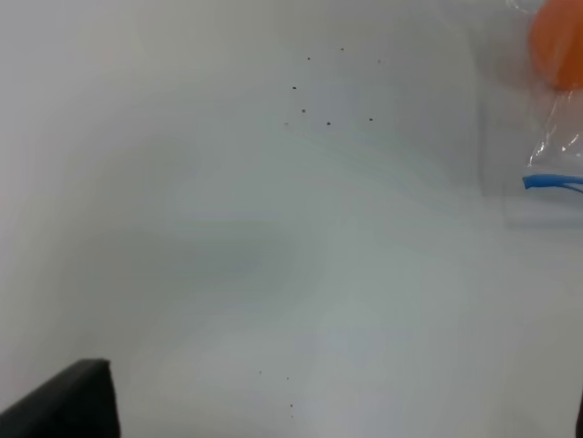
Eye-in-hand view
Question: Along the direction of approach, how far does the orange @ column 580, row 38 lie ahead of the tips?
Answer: 39.8 cm

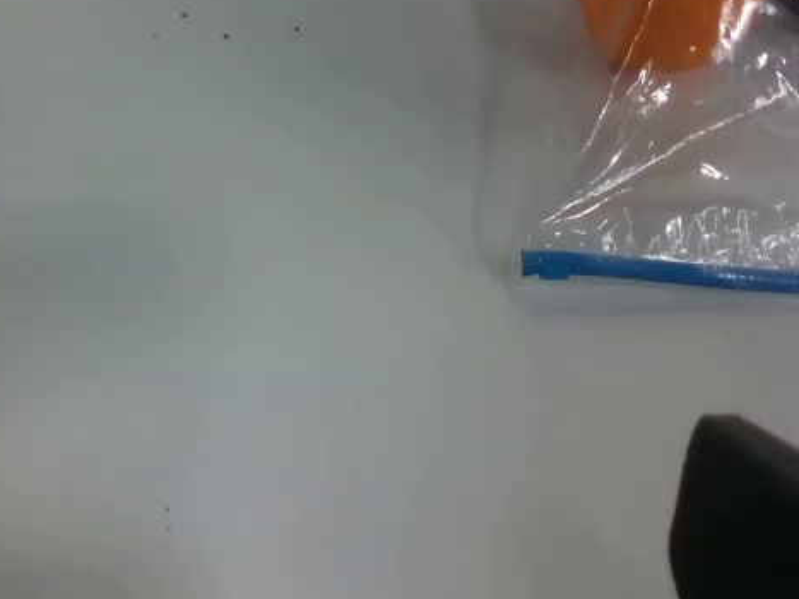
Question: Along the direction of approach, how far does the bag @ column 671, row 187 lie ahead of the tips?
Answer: 34.6 cm

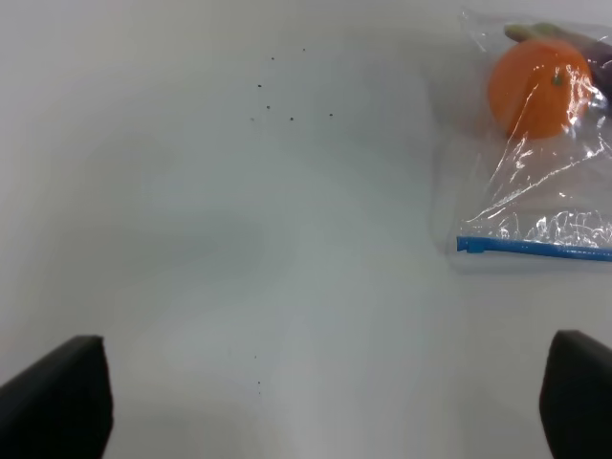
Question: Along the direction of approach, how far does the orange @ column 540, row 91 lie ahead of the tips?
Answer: 37.9 cm

